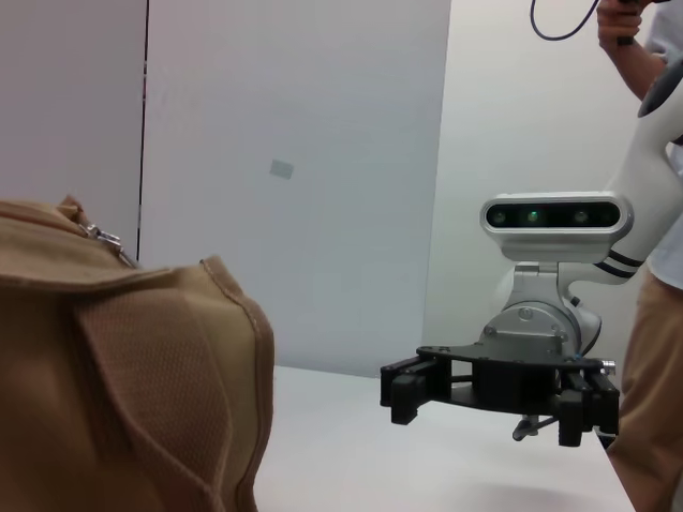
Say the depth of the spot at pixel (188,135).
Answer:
Estimated at 94.3 centimetres.
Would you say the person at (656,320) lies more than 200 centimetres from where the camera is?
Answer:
Nope
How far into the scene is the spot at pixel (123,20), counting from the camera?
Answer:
I'd say 85.9 centimetres.
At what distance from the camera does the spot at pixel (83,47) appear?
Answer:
I'd estimate 77.7 centimetres.
